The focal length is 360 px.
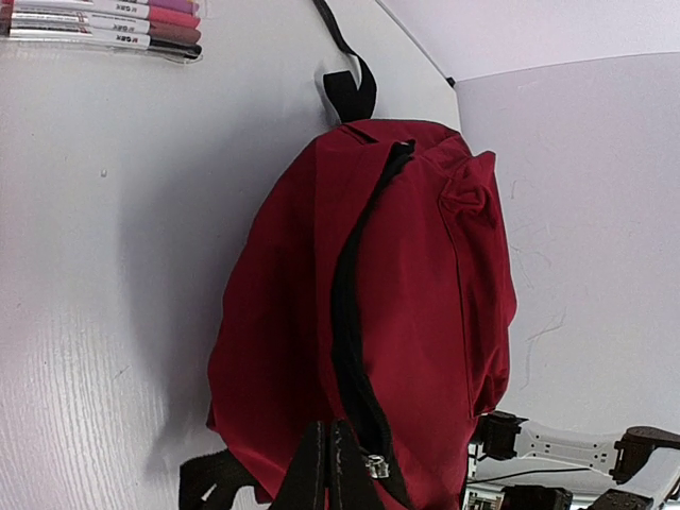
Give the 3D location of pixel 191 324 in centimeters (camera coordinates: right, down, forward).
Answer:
(-9.4, 5.1, 22.8)

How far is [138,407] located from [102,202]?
0.415ft

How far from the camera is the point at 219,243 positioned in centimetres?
25.1

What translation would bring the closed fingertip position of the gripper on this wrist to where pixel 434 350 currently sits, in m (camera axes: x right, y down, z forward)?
(0.059, 0.007, 0.104)

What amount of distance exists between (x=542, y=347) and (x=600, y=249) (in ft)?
0.845

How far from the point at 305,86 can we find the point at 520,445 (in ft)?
2.113

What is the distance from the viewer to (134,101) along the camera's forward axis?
0.641ft

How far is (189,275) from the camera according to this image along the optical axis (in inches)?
9.04

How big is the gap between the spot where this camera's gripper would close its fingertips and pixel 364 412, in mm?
56

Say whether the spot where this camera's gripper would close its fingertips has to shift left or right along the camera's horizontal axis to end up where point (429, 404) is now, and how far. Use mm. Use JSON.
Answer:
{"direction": "right", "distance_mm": 56}

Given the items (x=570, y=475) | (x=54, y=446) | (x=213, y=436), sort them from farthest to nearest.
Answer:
(x=570, y=475)
(x=213, y=436)
(x=54, y=446)

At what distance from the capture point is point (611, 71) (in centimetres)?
60.8

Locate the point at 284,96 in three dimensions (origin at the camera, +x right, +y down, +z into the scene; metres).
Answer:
(-0.043, -0.140, 0.312)

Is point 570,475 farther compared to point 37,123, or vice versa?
point 570,475

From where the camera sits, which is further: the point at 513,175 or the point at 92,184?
the point at 513,175

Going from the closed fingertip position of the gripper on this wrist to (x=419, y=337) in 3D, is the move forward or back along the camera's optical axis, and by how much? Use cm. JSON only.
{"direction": "forward", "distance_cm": 9.3}

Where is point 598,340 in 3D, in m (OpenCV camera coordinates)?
(0.586, 0.202, 0.626)

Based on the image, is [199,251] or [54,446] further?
[199,251]

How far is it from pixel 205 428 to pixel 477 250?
234 millimetres

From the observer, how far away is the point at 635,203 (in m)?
0.589

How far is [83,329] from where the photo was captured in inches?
6.57

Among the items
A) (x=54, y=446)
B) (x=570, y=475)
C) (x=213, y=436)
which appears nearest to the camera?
(x=54, y=446)

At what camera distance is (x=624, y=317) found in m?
0.594

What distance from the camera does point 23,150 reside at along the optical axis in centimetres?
14.0

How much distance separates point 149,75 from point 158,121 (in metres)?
0.034

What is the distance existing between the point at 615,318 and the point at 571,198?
0.286 meters

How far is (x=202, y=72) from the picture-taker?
0.238 m
